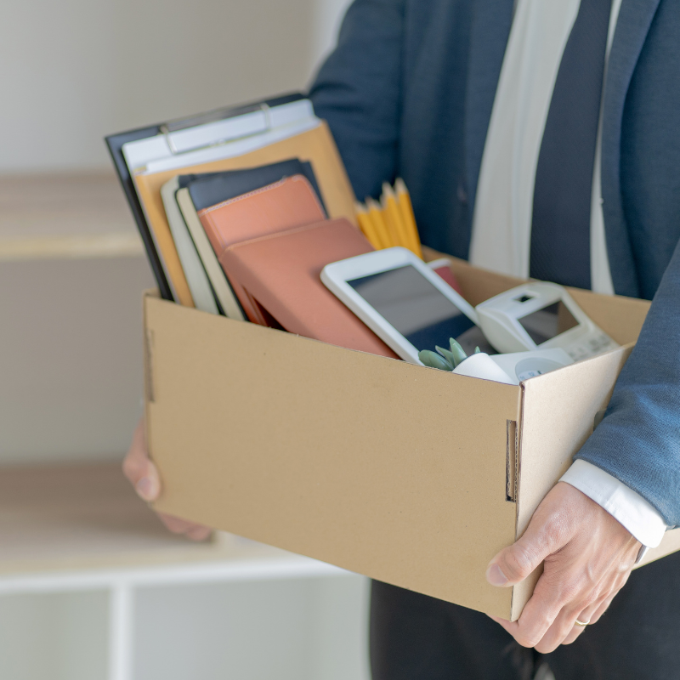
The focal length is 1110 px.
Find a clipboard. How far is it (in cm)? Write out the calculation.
Location: (167, 133)
Endpoints: (142, 240), (210, 111)
Span in the image = √((210 − 142)² + (240 − 111)²) = 146 px
True span ≈ 15.5 cm
Distance from the camera = focal length × true span / span in the image = 1110 × 15.5 / 146 = 117.8 cm
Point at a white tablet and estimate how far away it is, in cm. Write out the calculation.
Location: (405, 302)
Endpoints: (330, 264), (493, 351)
Span in the image = √((493 − 330)² + (351 − 264)²) = 185 px
True span ≈ 19.1 cm
Distance from the camera = focal length × true span / span in the image = 1110 × 19.1 / 185 = 114.6 cm
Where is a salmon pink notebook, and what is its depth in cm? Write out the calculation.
Location: (302, 284)
Endpoints: (251, 240), (397, 357)
Span in the image = √((397 − 251)² + (357 − 240)²) = 187 px
True span ≈ 18.7 cm
Distance from the camera = focal length × true span / span in the image = 1110 × 18.7 / 187 = 111.0 cm
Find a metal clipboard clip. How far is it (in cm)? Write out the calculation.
Location: (214, 119)
Endpoints: (165, 138), (270, 116)
Span in the image = √((270 − 165)² + (138 − 116)²) = 107 px
True span ≈ 12.0 cm
Distance from the camera = focal length × true span / span in the image = 1110 × 12.0 / 107 = 124.5 cm
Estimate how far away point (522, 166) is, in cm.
123.9
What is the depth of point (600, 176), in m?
1.16
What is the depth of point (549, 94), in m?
1.20
